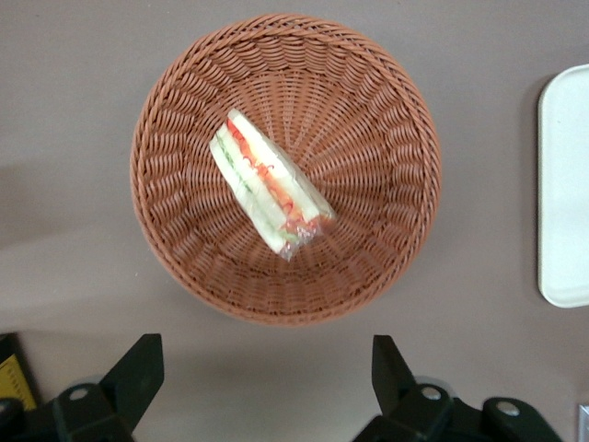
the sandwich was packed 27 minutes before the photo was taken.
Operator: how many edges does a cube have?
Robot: a cube has 12 edges.
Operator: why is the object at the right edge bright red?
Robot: it's not red, it's white
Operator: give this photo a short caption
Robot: wrapped sandwich in a round basket
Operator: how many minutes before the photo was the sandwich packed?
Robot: it was packed 27 minutes before the photo.
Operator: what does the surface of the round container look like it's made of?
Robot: it looks like woven wicker or a similar woven material.
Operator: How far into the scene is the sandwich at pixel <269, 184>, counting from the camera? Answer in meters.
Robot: approximately 0.289 metres
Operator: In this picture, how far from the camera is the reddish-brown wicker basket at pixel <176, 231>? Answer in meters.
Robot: approximately 0.370 metres
